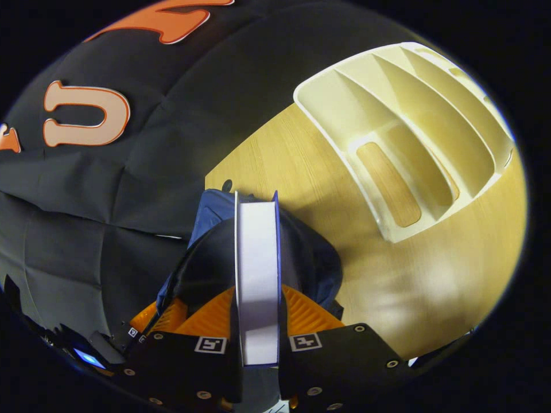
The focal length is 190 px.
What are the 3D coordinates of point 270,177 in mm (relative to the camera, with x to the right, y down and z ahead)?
(-12, -87, 487)

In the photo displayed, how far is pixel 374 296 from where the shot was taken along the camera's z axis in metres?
0.267

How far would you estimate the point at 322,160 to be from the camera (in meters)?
0.396

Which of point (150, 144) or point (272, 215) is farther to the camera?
point (150, 144)

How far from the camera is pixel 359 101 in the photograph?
9.03 inches

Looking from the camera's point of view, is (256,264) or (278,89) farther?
(278,89)

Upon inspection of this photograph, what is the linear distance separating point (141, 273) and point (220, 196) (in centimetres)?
52.9

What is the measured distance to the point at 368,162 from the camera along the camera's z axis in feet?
1.060

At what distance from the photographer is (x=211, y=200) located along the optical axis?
41.0cm

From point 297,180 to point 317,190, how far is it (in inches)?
2.42

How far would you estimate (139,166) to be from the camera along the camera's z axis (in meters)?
0.498

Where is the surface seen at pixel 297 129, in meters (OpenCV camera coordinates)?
(0.063, -0.233, 0.455)

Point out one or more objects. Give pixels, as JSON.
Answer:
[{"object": "pale wooden table", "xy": [433, 297]}, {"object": "cream bookshelf", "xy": [421, 132]}]

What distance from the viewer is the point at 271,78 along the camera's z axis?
34.4cm

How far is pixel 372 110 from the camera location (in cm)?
24.7

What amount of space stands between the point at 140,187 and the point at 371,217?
2.425 ft

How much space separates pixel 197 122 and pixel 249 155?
199 millimetres

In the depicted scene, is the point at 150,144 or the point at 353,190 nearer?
the point at 353,190
